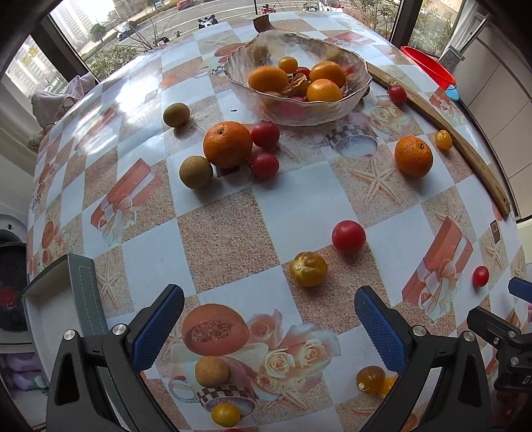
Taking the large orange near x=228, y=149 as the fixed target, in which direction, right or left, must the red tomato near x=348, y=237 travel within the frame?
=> Left
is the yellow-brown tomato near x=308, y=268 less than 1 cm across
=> No
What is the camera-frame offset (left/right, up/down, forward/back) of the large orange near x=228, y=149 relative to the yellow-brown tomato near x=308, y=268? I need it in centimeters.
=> Left: 5 cm; up: 8 cm; forward: 2 cm
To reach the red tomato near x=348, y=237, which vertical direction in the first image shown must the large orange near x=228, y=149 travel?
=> Down
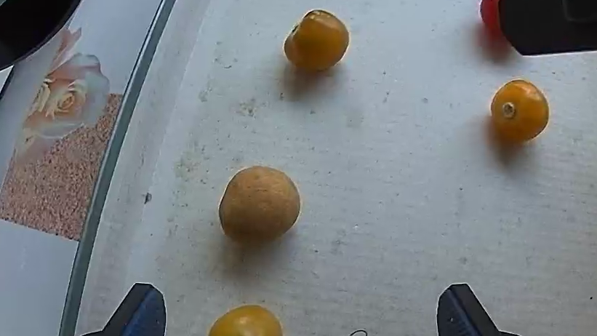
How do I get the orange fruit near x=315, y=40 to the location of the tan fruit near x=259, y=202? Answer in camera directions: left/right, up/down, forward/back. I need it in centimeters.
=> Left: 2 cm; down: 6 cm; back: 2 cm
